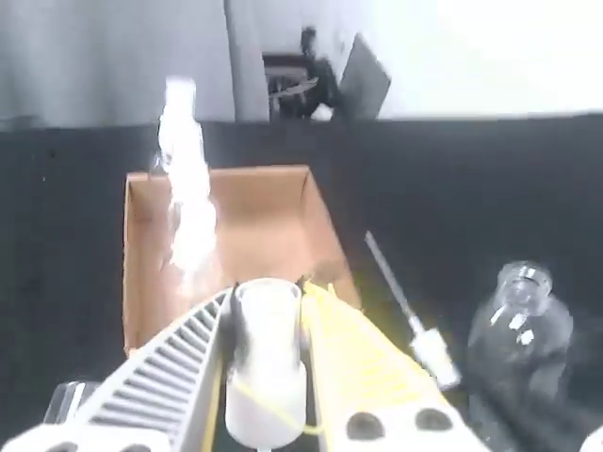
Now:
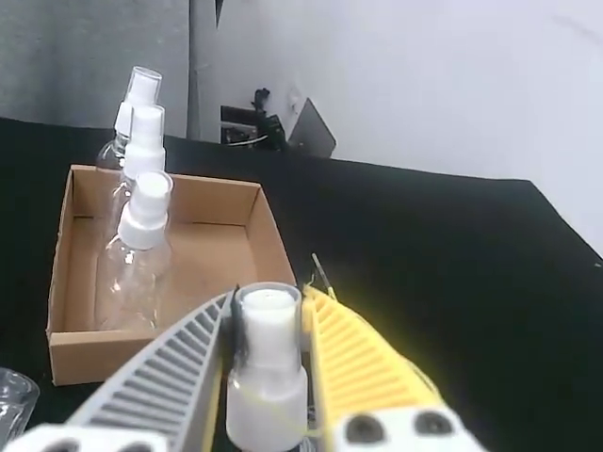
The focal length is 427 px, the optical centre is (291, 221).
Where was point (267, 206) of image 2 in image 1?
[316, 191]
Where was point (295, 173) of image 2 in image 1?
[345, 142]
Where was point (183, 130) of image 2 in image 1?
[231, 103]
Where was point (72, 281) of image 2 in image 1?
[144, 285]
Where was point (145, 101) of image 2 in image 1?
[183, 118]
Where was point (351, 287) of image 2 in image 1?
[410, 262]
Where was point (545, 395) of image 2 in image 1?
out of view
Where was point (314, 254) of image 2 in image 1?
[368, 233]
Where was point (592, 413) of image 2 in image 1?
out of view
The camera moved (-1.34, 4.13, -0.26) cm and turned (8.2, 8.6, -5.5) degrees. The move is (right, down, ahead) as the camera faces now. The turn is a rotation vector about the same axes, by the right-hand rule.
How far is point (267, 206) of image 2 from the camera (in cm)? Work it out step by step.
In image 1: (316, 191)
Lens distortion: small
With the camera's turn undone = (316, 191) rotated by (-8.2, -8.6, 5.5) degrees = (252, 252)
Shift in y = 252 - 206 = 46 px
Pixels from centre = 252 - 221 = 31 px
Depth = (focal length × move down - pixels from centre × move ahead) / shift = (427 × 4.13 - 31 × (-0.26)) / 46 = (1763.51 - (-8.06)) / 46 = 1771.57 / 46 = 38.5 cm
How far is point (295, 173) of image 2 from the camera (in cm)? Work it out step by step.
In image 1: (345, 142)
Lens distortion: small
With the camera's turn undone = (345, 142) rotated by (-8.2, -8.6, 5.5) degrees = (285, 207)
Shift in y = 207 - 173 = 34 px
Pixels from centre = 207 - 221 = -14 px
Depth = (focal length × move down - pixels from centre × move ahead) / shift = (427 × 4.13 - (-14) × (-0.26)) / 34 = (1763.51 - 3.64) / 34 = 1759.87 / 34 = 51.8 cm
